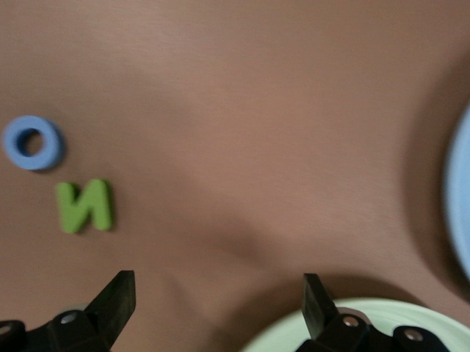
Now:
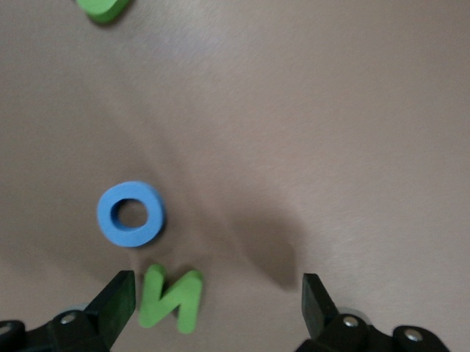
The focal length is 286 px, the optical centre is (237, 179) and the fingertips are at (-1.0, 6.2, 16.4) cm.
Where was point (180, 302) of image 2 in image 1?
[90, 204]
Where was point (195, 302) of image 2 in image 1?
[104, 200]
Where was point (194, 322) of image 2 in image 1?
[108, 217]
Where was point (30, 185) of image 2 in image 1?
out of view
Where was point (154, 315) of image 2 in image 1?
[71, 220]
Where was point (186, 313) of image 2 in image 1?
[98, 212]
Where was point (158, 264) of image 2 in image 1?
[67, 181]
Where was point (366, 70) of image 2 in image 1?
out of view
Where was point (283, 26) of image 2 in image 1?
out of view
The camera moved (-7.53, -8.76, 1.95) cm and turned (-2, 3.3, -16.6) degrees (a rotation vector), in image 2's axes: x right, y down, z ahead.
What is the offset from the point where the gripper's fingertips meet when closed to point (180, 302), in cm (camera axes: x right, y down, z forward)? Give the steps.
Same point in image 1: (90, 204)
Lens distortion: small
With the camera's turn undone = (90, 204) rotated by (2, -3.3, 16.6) degrees = (69, 148)
Disparity in y = 148 - 302 = -154 px
Pixels from centre = 148 - 179 = -31 px
Depth = (focal length * move down - pixels from centre * move ahead) / disparity = (286 * (-8.76) - (-31) * 1.95) / (-154) = (-2505.36 - (-60.45)) / (-154) = -2444.91 / (-154) = 15.9 cm
Right of the camera = (x - centre x) * depth / focal length = (180 - 237) * 15.9 / 286 = -3.2 cm
Down from the camera = (y - centre y) * depth / focal length = (302 - 179) * 15.9 / 286 = 6.8 cm
From the fingertips = (right, down, depth) - fingertips = (-3.2, 6.8, 15.9) - (-1.0, 6.2, 16.4) = (-2.2, 0.6, -0.5) cm
Between the fingers? maybe
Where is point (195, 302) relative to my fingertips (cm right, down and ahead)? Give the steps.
Same point in image 1: (104, 200)
Lens distortion: small
With the camera's turn undone = (104, 200) rotated by (2, -3.3, 16.6) degrees = (85, 148)
Disparity in y = 148 - 302 = -154 px
Pixels from centre = 148 - 179 = -31 px
Depth = (focal length * move down - pixels from centre * move ahead) / disparity = (286 * (-8.76) - (-31) * 1.95) / (-154) = (-2505.36 - (-60.45)) / (-154) = -2444.91 / (-154) = 15.9 cm
Right of the camera = (x - centre x) * depth / focal length = (195 - 237) * 15.9 / 286 = -2.3 cm
Down from the camera = (y - centre y) * depth / focal length = (302 - 179) * 15.9 / 286 = 6.8 cm
From the fingertips = (right, down, depth) - fingertips = (-2.3, 6.8, 15.9) - (-1.0, 6.2, 16.4) = (-1.3, 0.6, -0.5) cm
Between the fingers? yes
